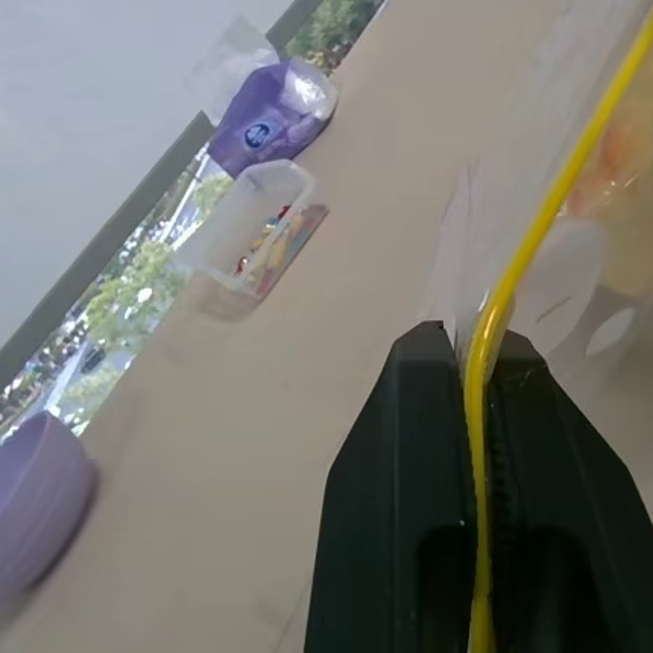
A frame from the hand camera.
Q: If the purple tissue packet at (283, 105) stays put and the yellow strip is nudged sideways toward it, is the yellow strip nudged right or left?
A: left
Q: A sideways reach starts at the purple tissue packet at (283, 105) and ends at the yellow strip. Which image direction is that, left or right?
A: right
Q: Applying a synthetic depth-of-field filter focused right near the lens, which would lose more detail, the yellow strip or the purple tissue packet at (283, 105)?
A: the purple tissue packet
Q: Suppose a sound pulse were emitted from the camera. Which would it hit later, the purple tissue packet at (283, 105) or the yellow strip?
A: the purple tissue packet
